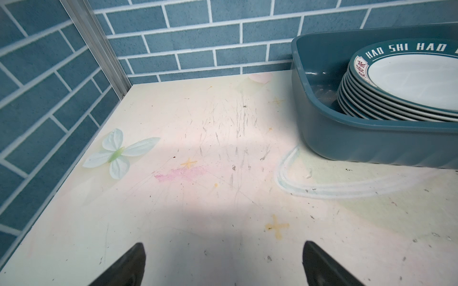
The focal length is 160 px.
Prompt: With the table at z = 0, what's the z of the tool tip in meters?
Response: 0.07

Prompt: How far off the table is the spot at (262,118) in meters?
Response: 0.00

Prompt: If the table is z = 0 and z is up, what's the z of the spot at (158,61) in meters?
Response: 0.03

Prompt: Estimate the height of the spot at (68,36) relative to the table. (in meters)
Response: 0.11

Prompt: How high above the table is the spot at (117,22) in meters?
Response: 0.11

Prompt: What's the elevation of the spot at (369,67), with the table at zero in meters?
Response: 0.06

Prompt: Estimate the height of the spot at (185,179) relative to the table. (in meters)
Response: 0.00

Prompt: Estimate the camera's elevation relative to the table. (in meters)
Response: 0.18

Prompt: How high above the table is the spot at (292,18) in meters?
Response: 0.08

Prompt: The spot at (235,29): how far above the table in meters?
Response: 0.08

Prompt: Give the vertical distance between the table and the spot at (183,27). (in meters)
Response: 0.09

